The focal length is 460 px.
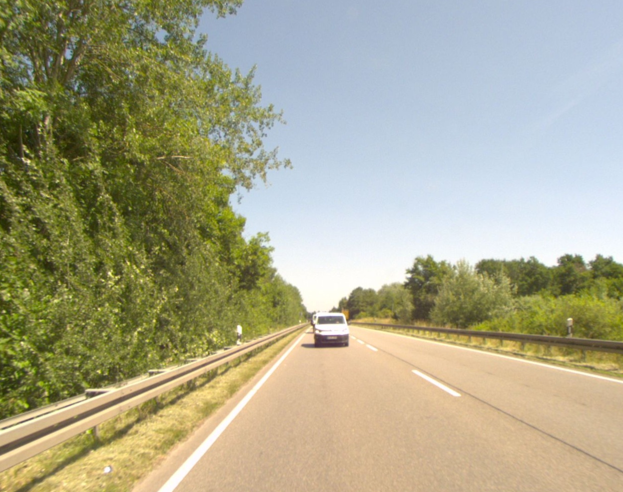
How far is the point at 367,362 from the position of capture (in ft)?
51.4

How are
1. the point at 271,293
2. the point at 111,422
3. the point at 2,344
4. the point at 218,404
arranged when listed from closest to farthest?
the point at 111,422
the point at 2,344
the point at 218,404
the point at 271,293

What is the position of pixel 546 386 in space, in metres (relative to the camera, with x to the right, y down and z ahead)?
(5.18, 3.08, 9.64)

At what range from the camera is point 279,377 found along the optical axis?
40.0ft

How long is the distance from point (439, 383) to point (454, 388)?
0.86 meters

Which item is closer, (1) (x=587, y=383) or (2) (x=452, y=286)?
(1) (x=587, y=383)

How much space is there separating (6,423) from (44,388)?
2.27ft

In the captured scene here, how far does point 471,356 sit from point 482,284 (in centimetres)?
2570

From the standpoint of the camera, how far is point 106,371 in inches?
344

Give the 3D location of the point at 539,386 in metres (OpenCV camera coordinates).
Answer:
(5.08, 3.09, 9.72)

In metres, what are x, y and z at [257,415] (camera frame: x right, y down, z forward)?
(-0.92, 2.90, 7.47)

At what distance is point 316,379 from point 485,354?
9115 mm

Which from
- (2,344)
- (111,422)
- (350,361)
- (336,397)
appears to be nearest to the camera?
(111,422)

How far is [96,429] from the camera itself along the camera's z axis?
14.8 ft

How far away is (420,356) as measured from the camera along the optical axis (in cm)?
1754

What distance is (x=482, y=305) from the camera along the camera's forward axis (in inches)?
1583

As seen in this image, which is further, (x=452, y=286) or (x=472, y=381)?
(x=452, y=286)

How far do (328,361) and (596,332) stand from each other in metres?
10.6

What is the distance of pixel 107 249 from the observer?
11349mm

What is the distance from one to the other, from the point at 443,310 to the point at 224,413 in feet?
125

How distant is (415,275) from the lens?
51046 millimetres

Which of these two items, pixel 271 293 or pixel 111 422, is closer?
pixel 111 422

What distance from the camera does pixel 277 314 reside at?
191ft
